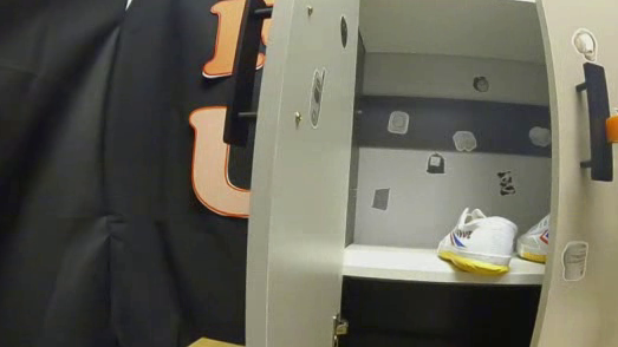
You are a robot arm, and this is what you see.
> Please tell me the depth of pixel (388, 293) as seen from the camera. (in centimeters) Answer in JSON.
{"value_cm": 68}
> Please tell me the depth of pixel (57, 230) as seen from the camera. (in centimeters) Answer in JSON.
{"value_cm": 74}
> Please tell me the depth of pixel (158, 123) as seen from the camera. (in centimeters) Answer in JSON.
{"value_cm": 101}
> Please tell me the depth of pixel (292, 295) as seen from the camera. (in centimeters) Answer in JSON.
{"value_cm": 27}
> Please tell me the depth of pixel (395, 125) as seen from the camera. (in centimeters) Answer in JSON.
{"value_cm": 75}
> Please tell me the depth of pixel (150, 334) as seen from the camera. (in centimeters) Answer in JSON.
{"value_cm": 93}
